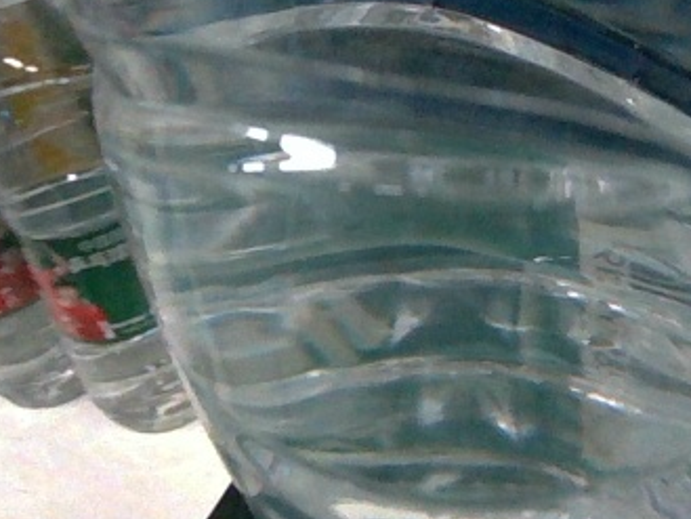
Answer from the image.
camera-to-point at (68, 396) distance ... 15.9 inches.
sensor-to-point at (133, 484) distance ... 14.8 inches.
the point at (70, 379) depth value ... 15.6 inches.
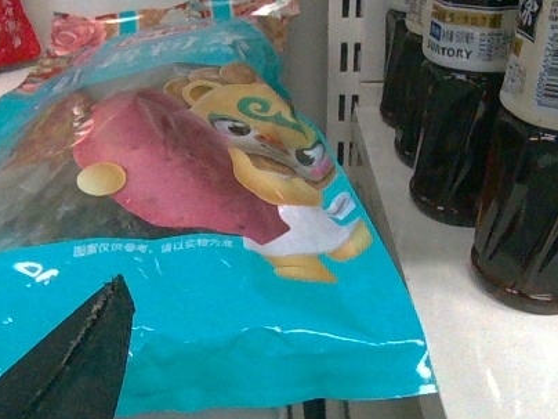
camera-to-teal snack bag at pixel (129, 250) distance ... 7.8 inches.
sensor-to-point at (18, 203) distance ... 9.2 inches.
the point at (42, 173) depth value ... 9.7 inches.
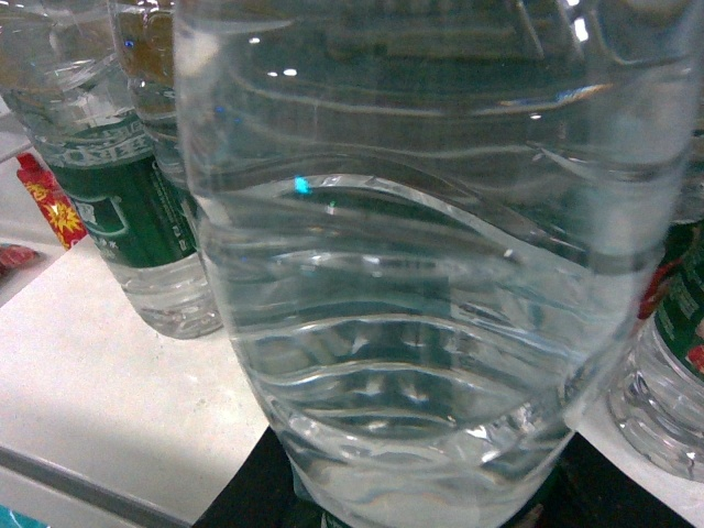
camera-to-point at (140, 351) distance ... 9.9 inches.
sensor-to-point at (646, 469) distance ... 7.5 inches.
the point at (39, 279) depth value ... 12.0 inches.
